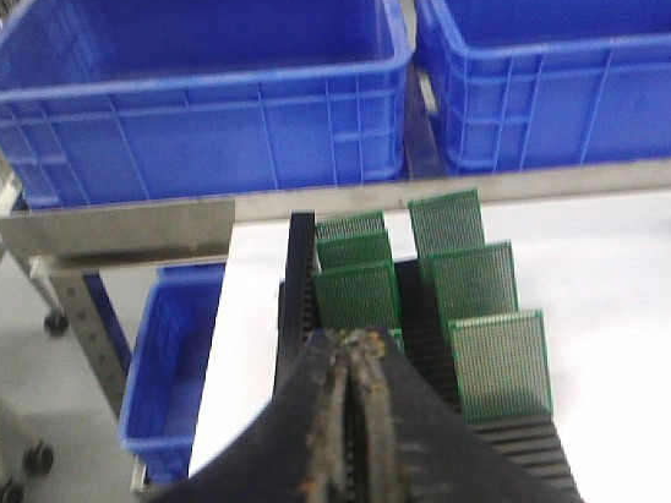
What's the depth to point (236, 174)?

64.0 centimetres

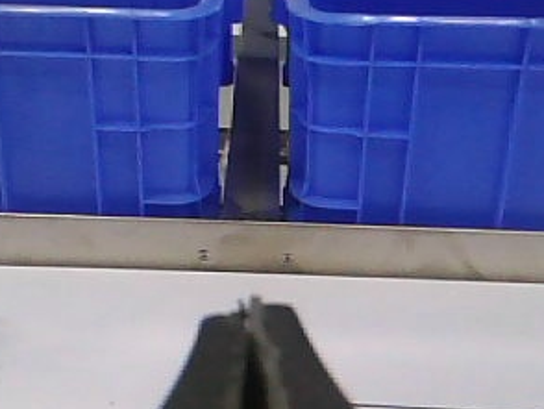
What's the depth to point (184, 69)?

55.0 centimetres

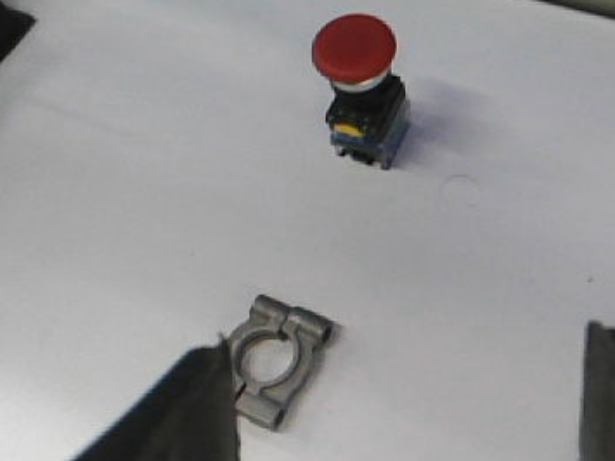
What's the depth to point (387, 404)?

36.9 centimetres

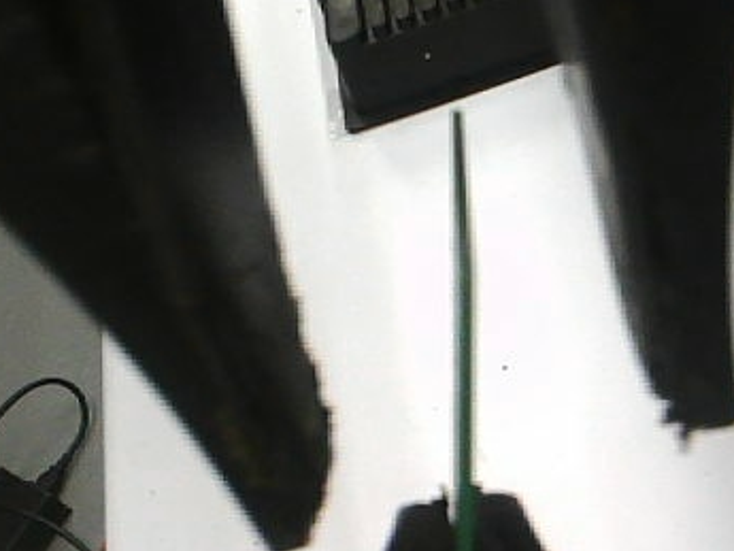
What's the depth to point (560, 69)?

37.8 centimetres

